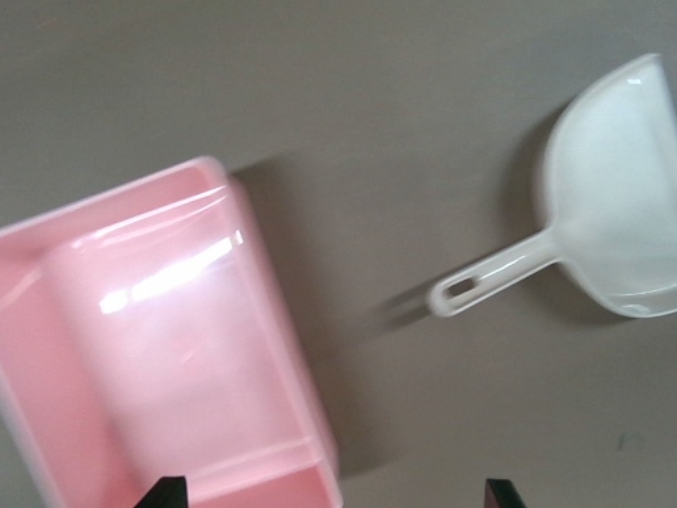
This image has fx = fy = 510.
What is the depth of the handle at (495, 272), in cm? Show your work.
Physical span ≈ 13.2 cm
Edge pixels: (429, 306), (553, 244)
Span in pixels = √((553 - 429)² + (306 - 244)²) = 139 px
Distance = focal length × physical span / span in pixels = 510 × 13.2 / 139 = 48.4 cm
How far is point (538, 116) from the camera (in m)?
0.49
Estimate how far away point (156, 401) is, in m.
0.53
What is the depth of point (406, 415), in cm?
53.2
